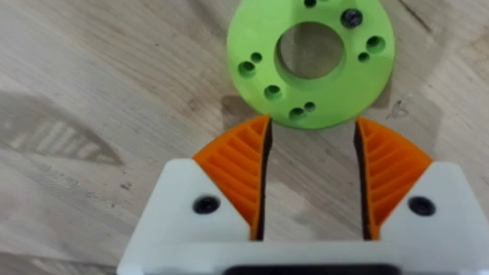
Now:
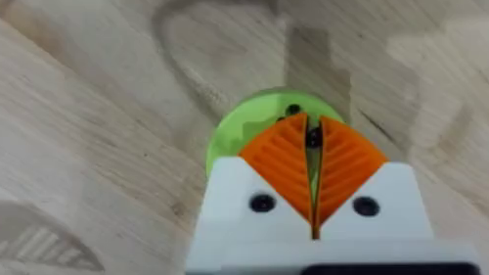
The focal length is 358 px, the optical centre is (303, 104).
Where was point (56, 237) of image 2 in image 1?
[73, 131]
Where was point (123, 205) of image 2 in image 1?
[138, 99]
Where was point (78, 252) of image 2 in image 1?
[96, 147]
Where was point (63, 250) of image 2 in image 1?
[81, 144]
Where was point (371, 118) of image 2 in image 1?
[407, 5]
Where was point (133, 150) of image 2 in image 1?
[143, 39]
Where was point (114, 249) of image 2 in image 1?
[133, 145]
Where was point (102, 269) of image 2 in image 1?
[121, 164]
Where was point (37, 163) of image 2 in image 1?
[45, 53]
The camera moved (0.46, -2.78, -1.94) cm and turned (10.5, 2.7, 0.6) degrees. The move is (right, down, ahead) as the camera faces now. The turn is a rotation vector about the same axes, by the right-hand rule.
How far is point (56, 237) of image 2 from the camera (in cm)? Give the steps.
Match in image 1: (73, 131)
Lens distortion: small
Corrected for the turn = (73, 131) rotated by (-10.5, -2.7, -0.6) degrees = (41, 203)
Disparity in y = 203 - 237 = -34 px
Pixels from centre = 203 - 104 = 99 px
Depth = (focal length * move down - pixels from centre * move ahead) / disparity = (358 * (-2.78) - 99 * (-1.94)) / (-34) = (-995.24 - (-192.06)) / (-34) = -803.18 / (-34) = 23.6 cm
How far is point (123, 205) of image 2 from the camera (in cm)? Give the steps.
Match in image 1: (138, 99)
Lens distortion: small
Corrected for the turn = (138, 99) rotated by (-10.5, -2.7, -0.6) degrees = (115, 168)
Disparity in y = 168 - 205 = -37 px
Pixels from centre = 168 - 104 = 64 px
Depth = (focal length * move down - pixels from centre * move ahead) / disparity = (358 * (-2.78) - 64 * (-1.94)) / (-37) = (-995.24 - (-124.16)) / (-37) = -871.08 / (-37) = 23.5 cm
